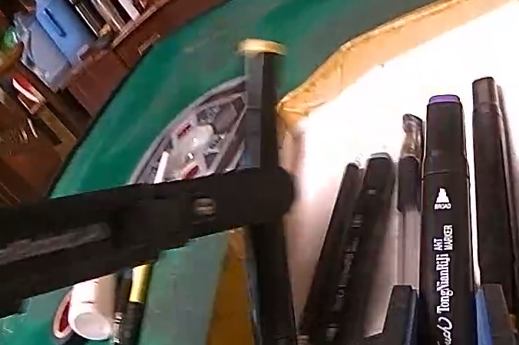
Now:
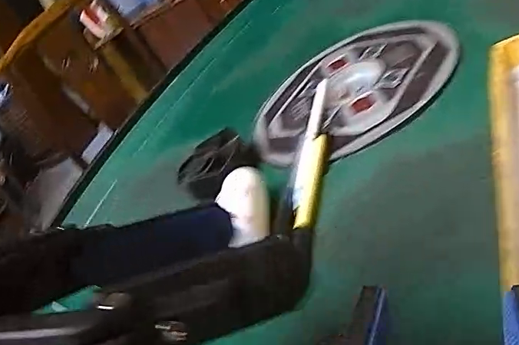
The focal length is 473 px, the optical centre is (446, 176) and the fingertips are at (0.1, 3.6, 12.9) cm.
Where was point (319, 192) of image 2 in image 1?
[151, 268]
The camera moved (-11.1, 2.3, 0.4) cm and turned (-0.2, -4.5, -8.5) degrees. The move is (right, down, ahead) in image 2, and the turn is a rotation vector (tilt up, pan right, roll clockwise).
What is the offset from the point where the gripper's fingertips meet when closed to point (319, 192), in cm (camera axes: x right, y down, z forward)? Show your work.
In image 1: (151, 268)
Lens distortion: too large to triangulate
Estimated depth ≈ 29.7 cm
Right of the camera ≈ -8.2 cm
Down from the camera ≈ 1.1 cm
From the fingertips = (right, down, depth) − fingertips = (-8.2, 1.1, 29.7) − (0.1, 3.6, 12.9) = (-8.3, -2.5, 16.8) cm
Would the fingertips close on that exact spot? no
